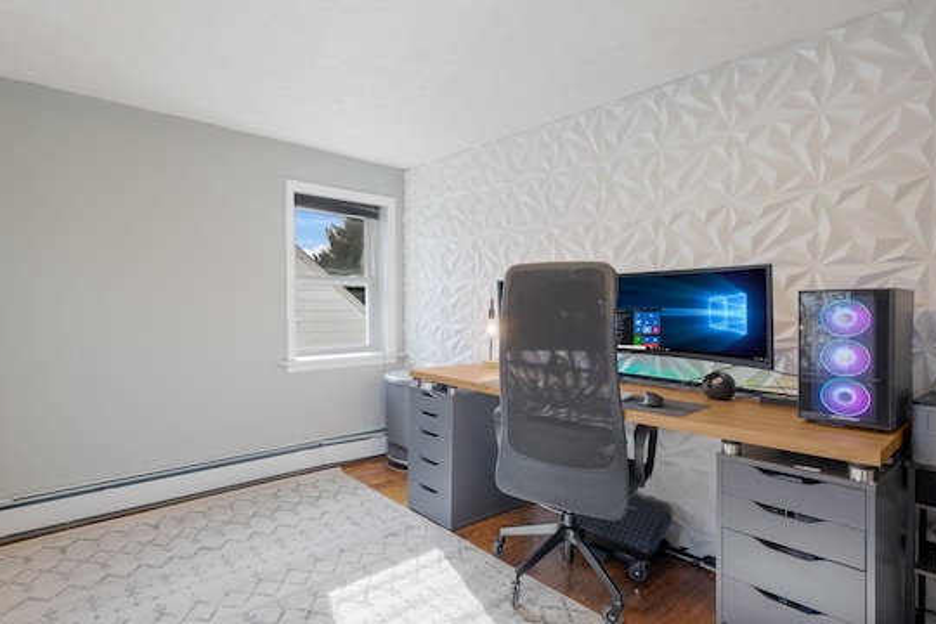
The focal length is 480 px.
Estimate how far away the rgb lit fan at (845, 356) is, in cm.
160.2
